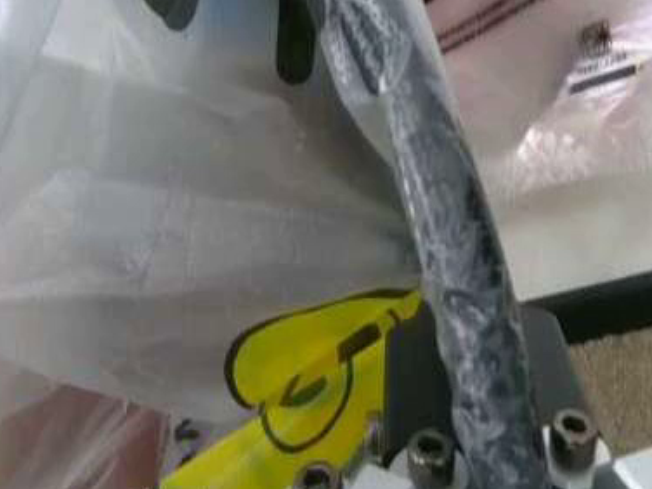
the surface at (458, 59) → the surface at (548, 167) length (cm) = 7
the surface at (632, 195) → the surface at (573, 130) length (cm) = 12
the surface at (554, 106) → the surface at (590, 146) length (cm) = 3
